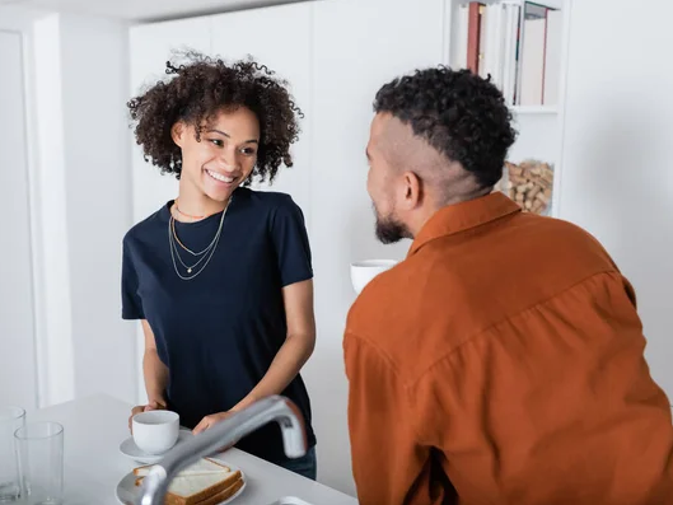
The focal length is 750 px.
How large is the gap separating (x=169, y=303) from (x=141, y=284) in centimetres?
12

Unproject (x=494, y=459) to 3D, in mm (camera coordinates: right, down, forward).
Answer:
(215, 283, 1019)

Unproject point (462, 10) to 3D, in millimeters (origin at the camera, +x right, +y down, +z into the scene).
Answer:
(364, -699, 2160)

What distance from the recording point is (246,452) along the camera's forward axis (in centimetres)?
155

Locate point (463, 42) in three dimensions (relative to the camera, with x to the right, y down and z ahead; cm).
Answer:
(37, -61, 217)

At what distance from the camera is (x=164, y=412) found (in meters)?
1.43

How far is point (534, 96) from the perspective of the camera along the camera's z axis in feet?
6.89

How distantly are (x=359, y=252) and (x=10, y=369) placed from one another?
65.3 inches

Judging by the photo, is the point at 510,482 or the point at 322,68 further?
the point at 322,68

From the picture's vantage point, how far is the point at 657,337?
1.80 m

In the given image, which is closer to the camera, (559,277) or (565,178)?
(559,277)

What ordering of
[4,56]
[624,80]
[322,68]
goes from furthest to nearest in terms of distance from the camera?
1. [4,56]
2. [322,68]
3. [624,80]

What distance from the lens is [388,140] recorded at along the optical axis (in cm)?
126

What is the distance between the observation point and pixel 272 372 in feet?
5.29

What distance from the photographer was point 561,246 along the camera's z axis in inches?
43.8

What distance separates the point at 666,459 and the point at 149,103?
4.56 ft

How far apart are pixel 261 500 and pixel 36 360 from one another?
2290 mm

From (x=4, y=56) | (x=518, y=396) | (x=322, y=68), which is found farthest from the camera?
(x=4, y=56)

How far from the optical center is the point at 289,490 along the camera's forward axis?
1274 mm

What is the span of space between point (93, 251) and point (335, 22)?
1.46 m

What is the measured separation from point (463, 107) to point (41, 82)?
7.79ft

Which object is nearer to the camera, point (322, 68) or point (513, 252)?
point (513, 252)

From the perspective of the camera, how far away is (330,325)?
8.48 feet
